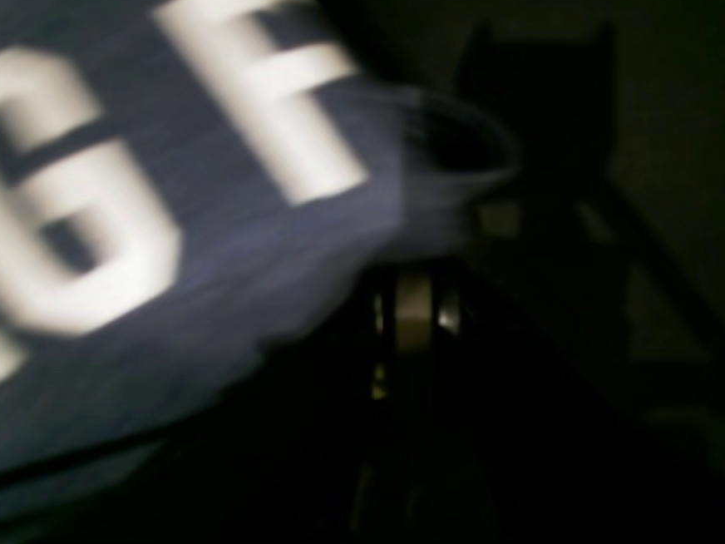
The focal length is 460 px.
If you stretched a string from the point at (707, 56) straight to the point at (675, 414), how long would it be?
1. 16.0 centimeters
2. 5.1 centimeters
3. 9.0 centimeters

3

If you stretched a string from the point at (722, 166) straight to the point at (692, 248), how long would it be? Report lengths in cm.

2.1 centimeters

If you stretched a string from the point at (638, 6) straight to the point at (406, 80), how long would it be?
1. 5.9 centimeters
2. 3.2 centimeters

1

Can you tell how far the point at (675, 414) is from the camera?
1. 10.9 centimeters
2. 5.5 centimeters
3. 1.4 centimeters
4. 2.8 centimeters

1

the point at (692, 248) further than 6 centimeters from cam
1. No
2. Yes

2

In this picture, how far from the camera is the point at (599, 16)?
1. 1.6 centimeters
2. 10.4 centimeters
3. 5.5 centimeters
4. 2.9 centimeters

2

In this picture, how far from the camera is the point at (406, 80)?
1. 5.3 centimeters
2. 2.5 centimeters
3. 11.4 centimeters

3

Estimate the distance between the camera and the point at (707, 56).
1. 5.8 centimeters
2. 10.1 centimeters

2

